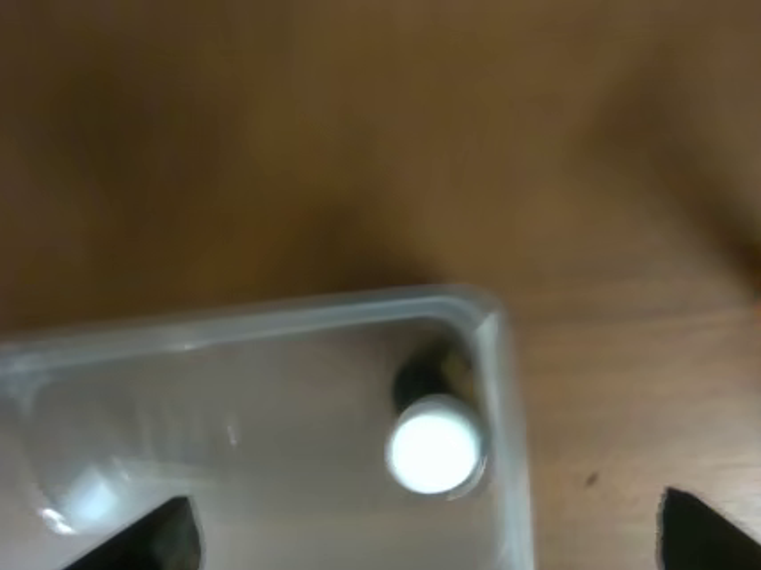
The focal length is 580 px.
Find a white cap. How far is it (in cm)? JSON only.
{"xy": [434, 451], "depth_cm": 20.1}
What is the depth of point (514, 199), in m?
0.303
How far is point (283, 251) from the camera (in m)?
0.325
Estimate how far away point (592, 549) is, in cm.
31.4
